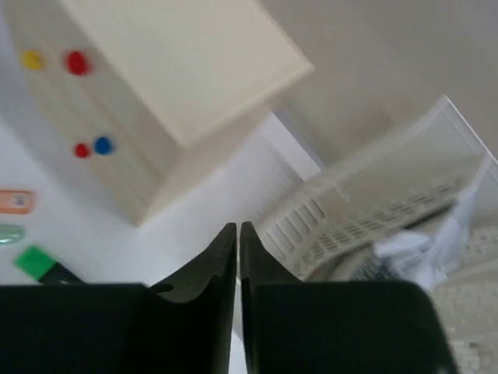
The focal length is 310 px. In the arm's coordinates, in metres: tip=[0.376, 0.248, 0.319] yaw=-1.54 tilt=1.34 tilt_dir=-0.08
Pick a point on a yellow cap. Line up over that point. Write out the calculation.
Yellow cap: pixel (32, 58)
Spot straight below the gripper: (148, 294)
Offset right in the picture ≈ -0.157 m
Offset up in the picture ≈ 0.201 m
Picture right, in the arm's axes = (cos(yaw), sin(yaw)) = (cos(-1.54), sin(-1.54)) = (0.031, -1.000)
Picture up, in the arm's axes = (-sin(yaw), cos(yaw)) = (1.000, 0.031)
Move = offset right × picture right + offset up × picture up = -0.157 × (0.031, -1.000) + 0.201 × (1.000, 0.031) = (0.196, 0.163) m
New position = tip + move = (0.376, 0.248) + (0.196, 0.163) = (0.572, 0.411) m
Distance to move = √(0.196² + 0.163²) = 0.255 m
Lined up before moving (within 0.02 m)? 0.255 ≥ 0.02, so no
